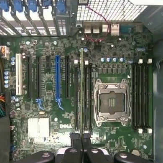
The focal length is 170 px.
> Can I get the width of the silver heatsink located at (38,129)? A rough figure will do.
My estimate is 4 cm.
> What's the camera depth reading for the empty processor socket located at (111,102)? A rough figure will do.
36 cm from the camera.
